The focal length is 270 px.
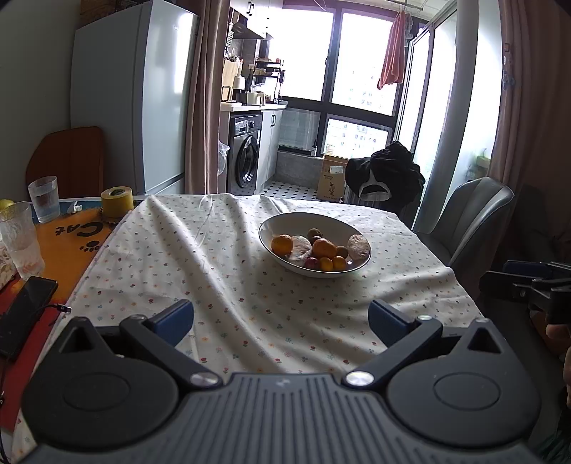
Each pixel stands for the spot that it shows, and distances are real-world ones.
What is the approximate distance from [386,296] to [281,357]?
220 millimetres

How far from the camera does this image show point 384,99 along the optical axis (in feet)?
8.188

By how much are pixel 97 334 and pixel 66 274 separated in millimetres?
418

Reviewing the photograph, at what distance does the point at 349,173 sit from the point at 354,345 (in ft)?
4.079

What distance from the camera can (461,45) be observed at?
890 millimetres

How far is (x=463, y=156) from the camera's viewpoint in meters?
1.183

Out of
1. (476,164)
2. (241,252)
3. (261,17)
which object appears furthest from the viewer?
(261,17)

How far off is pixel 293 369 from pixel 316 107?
2.981 m

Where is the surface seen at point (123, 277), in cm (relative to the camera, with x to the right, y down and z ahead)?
(-25.3, 6.4, 36.8)

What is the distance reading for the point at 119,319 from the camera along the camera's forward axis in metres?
0.299

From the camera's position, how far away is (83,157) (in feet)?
2.855

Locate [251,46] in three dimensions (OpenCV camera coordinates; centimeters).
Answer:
(-33.9, -219.7, 244.5)

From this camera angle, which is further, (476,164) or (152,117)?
(476,164)

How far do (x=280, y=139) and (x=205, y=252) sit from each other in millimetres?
2810

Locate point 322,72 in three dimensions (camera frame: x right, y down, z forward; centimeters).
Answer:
(46.1, -187.8, 255.9)

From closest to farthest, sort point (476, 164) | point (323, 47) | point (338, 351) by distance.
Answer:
point (338, 351)
point (476, 164)
point (323, 47)

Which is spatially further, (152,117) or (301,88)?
(301,88)

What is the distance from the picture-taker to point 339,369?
11.36 inches

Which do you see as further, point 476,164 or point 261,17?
point 261,17

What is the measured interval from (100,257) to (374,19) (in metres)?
3.240

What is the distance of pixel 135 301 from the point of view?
13.10 inches

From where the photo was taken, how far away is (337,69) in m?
2.461

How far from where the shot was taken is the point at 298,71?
2.636 m
